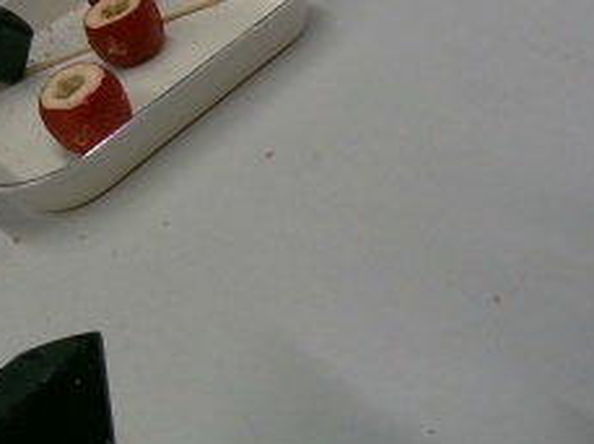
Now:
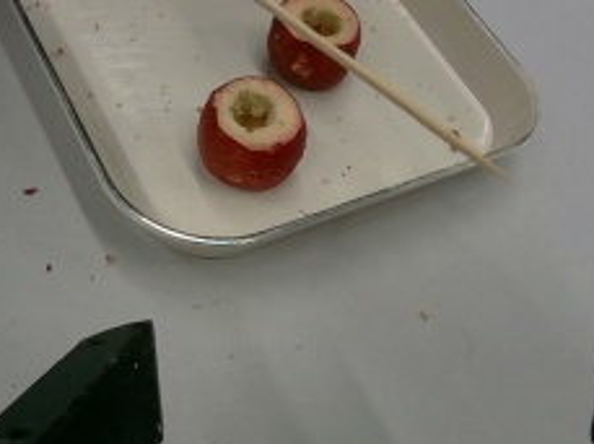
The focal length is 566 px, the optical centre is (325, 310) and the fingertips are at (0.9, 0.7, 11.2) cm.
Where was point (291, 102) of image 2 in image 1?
[93, 64]
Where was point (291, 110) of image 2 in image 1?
[96, 71]
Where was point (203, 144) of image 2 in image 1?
[49, 130]
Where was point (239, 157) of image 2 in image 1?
[68, 120]
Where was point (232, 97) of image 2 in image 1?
[52, 88]
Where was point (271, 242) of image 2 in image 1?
[129, 167]
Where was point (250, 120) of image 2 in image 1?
[70, 94]
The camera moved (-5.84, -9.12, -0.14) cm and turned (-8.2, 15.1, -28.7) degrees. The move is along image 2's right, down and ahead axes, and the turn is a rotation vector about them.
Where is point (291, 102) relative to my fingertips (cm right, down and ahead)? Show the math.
Same point in image 1: (93, 64)
Lens distortion: small
With the camera's turn undone = (93, 64) rotated by (8.2, -15.1, 28.7) degrees = (83, -224)
Disparity in y = -224 - 102 = -326 px
Pixels from centre = -224 - 310 = -534 px
Depth = (focal length * move down - pixels from centre * move ahead) / disparity = (566 * (-9.12) - (-534) * (-0.14)) / (-326) = (-5161.92 - 74.76) / (-326) = -5236.68 / (-326) = 16.1 cm
Right of the camera = (x - centre x) * depth / focal length = (291 - 325) * 16.1 / 566 = -1.0 cm
Down from the camera = (y - centre y) * depth / focal length = (102 - 310) * 16.1 / 566 = -5.9 cm
From the fingertips = (right, down, depth) - fingertips = (-1.0, -5.9, 16.1) - (0.9, 0.7, 11.2) = (-1.9, -6.6, 4.9) cm
Between the fingers? no
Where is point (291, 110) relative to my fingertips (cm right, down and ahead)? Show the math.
Same point in image 1: (96, 71)
Lens distortion: small
With the camera's turn undone = (96, 71) rotated by (8.2, -15.1, 28.7) degrees = (82, -213)
Disparity in y = -213 - 110 = -323 px
Pixels from centre = -213 - 310 = -523 px
Depth = (focal length * move down - pixels from centre * move ahead) / disparity = (566 * (-9.12) - (-523) * (-0.14)) / (-323) = (-5161.92 - 73.22) / (-323) = -5235.14 / (-323) = 16.2 cm
Right of the camera = (x - centre x) * depth / focal length = (291 - 325) * 16.2 / 566 = -1.0 cm
Down from the camera = (y - centre y) * depth / focal length = (110 - 310) * 16.2 / 566 = -5.7 cm
From the fingertips = (right, down, depth) - fingertips = (-1.0, -5.7, 16.2) - (0.9, 0.7, 11.2) = (-1.9, -6.4, 5.0) cm
Between the fingers? no
